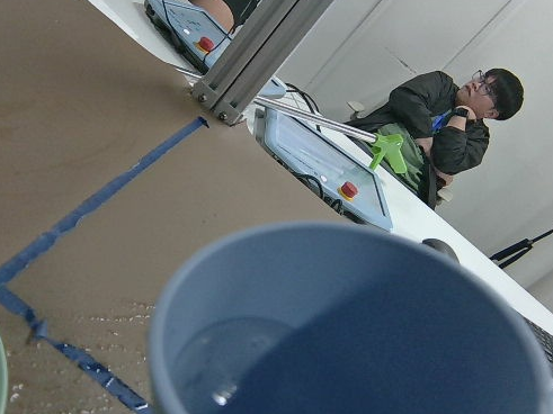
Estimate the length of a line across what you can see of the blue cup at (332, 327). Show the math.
Physical span ≈ 10.1 cm
Edges: (151, 327), (527, 327)
Span in the image = 527 - 151 = 376 px
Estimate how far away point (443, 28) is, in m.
2.380
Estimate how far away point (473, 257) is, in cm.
127.6
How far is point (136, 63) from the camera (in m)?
0.599
